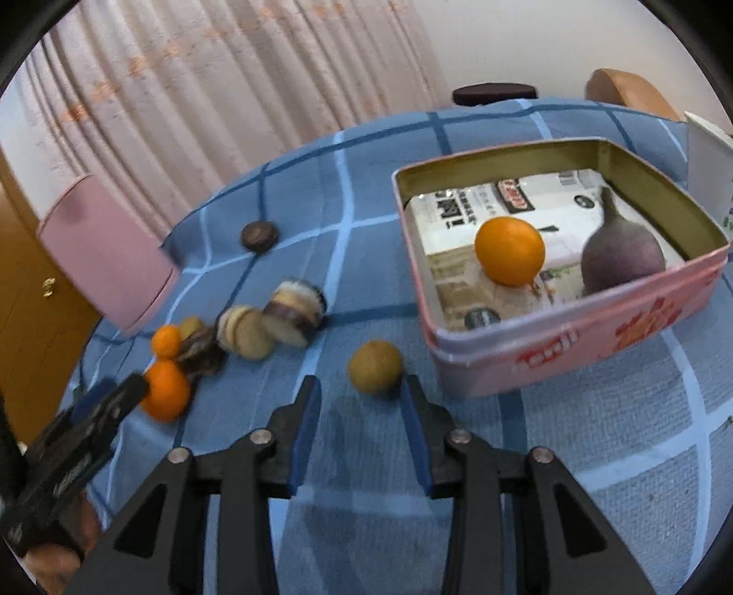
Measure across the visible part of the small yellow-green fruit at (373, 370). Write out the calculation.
True size ≈ 2.5 cm
Edges: (363, 392), (388, 342)
Apparent size = √((388 − 363)² + (392 − 342)²) = 56 px
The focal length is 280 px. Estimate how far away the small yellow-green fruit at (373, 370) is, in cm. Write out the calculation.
Depth = focal length × true size ÷ apparent size = 280 × 2.5 ÷ 56 = 12.5 cm
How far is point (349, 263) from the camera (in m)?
0.21
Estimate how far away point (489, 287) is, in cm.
14.4
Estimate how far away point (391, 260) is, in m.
0.19
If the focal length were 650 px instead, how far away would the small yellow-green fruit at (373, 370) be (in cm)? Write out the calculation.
Depth = focal length × true size ÷ apparent size = 650 × 2.5 ÷ 56 = 29.0 cm
